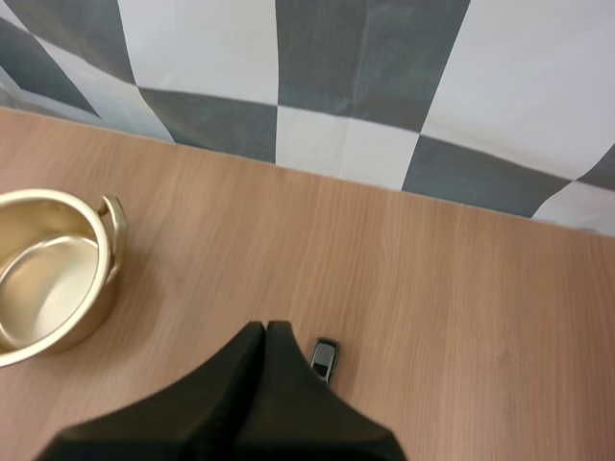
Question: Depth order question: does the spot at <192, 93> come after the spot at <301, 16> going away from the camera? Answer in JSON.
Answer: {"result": true}

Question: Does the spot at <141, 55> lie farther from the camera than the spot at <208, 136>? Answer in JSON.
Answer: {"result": false}

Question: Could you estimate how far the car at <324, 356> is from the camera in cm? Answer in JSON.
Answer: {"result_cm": 35.0}

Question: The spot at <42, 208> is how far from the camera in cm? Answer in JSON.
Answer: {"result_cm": 37.2}

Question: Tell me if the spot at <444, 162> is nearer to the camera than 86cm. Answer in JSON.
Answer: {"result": true}

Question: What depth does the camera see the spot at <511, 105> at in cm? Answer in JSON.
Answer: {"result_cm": 32.5}

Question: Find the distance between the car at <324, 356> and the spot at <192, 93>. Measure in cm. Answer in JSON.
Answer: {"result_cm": 31.5}

